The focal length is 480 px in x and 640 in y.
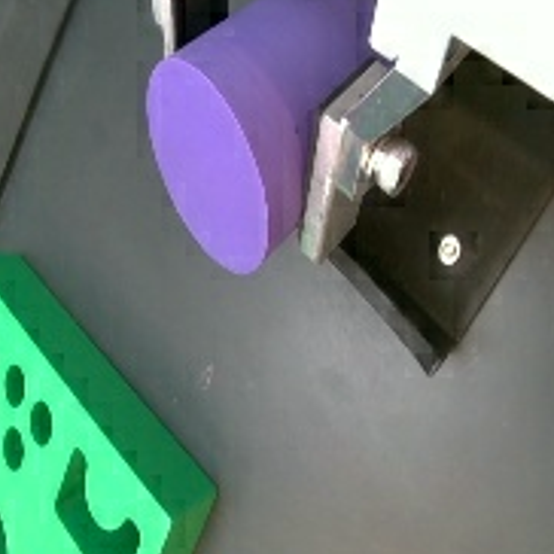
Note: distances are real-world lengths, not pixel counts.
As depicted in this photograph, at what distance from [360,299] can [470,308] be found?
0.054m

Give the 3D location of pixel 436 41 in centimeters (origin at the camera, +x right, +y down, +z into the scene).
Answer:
(3.1, -3.5, 9.6)

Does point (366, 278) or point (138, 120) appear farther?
point (138, 120)

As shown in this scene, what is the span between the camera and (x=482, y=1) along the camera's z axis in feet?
0.222

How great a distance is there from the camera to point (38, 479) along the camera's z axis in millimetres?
293

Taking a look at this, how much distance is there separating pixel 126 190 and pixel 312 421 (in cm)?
17.6

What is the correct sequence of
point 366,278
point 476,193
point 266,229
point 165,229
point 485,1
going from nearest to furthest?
point 485,1 < point 266,229 < point 366,278 < point 476,193 < point 165,229

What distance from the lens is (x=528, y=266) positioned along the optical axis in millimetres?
231

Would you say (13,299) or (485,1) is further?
(13,299)

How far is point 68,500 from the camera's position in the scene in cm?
29.7

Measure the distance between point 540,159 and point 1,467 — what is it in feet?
1.129

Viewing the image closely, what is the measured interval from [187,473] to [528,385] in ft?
0.610

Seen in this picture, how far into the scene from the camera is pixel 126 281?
12.94 inches

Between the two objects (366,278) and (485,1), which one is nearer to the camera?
(485,1)

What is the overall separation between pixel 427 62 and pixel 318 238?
48mm

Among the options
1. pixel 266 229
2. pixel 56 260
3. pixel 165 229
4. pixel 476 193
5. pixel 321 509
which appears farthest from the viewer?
pixel 56 260

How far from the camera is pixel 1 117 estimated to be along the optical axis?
36.4 cm

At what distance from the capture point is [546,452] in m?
0.227

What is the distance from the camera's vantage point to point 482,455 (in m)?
0.237

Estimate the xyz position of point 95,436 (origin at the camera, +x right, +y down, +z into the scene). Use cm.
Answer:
(-10.7, 7.1, 27.3)

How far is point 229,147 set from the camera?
0.410 ft

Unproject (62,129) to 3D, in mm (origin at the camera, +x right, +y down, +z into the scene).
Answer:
(-170, -88, 359)

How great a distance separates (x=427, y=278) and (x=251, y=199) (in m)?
0.140
